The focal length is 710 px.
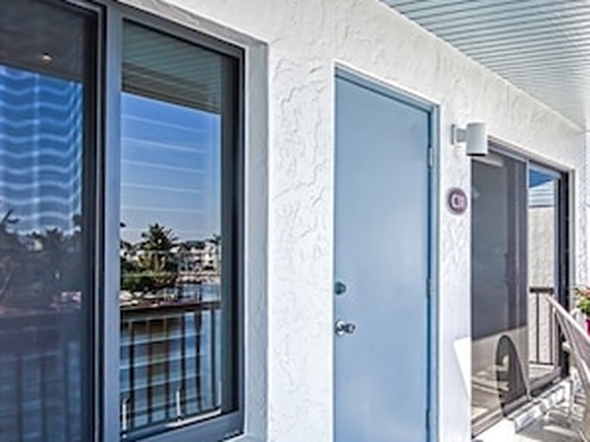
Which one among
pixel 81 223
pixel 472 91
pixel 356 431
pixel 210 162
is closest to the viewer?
pixel 81 223

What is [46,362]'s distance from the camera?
2157 mm

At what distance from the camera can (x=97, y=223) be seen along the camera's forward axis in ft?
7.50

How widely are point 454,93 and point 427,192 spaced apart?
0.69 metres

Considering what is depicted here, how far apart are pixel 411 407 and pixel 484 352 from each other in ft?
3.73

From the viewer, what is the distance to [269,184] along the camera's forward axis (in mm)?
2775

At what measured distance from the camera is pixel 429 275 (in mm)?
3970

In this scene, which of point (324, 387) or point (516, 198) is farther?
point (516, 198)

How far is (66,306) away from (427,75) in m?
2.47

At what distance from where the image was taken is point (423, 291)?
12.8ft

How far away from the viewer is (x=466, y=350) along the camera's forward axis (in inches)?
170

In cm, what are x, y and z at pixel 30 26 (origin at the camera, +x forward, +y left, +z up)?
(219, 70, 52)

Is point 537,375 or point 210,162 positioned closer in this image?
point 210,162

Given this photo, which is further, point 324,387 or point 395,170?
point 395,170

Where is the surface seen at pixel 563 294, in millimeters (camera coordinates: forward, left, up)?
(6236, -2461, -666)

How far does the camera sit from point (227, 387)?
274 centimetres

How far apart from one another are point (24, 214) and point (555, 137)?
488cm

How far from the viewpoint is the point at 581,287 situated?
6223 millimetres

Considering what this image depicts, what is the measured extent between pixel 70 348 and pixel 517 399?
3952 millimetres

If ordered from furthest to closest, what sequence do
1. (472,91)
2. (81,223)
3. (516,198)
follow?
(516,198), (472,91), (81,223)

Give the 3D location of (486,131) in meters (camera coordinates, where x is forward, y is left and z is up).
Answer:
(4.34, -1.18, 0.56)

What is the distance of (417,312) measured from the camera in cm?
385

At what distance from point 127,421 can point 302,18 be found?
1.71m
